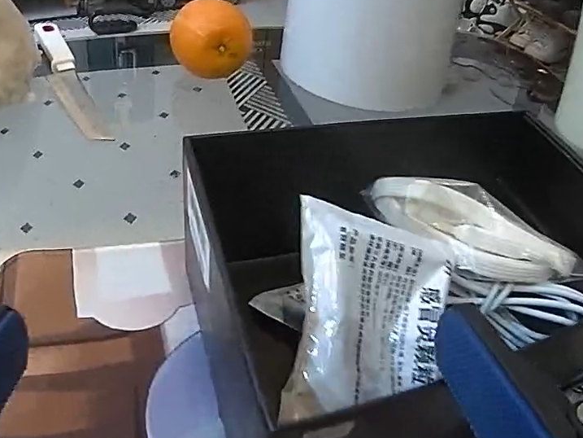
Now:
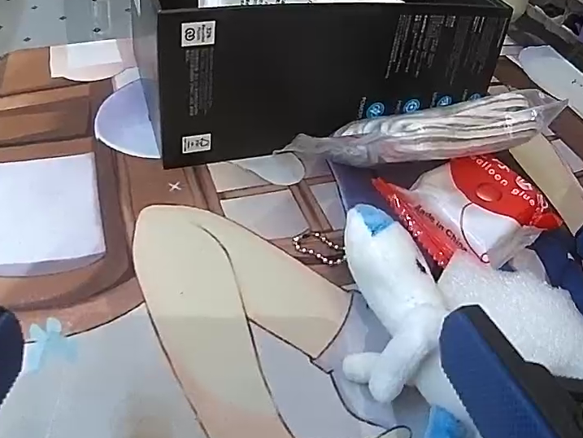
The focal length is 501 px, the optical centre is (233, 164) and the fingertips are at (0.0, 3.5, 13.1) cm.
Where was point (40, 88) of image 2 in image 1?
[66, 338]
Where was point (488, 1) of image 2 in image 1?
out of view
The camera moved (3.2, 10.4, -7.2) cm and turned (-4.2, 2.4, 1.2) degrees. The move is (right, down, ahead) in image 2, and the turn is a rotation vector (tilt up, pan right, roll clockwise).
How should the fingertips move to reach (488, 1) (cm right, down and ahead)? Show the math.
In image 1: out of view, so can't triangulate
Estimated depth: about 22.7 cm
Right of the camera: about 13.3 cm
Down from the camera: about -8.5 cm
From the fingertips = (right, down, depth) - fingertips = (13.3, -8.5, 22.7) - (0.0, 3.5, 13.1) = (13.3, -12.0, 9.6) cm
If I closed now, would that point be between the fingertips? no
